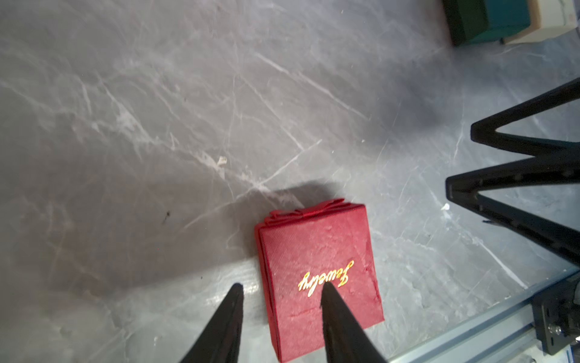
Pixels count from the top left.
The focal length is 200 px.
direction to move the dark green box at [482, 20] to reach the red jewelry box at [313, 242], left or right: left
the on-screen vertical direction for getting the dark green box at [482, 20] to the red jewelry box at [313, 242] is down
the dark green box at [482, 20] is the destination; in depth from the camera, the red jewelry box at [313, 242] goes farther
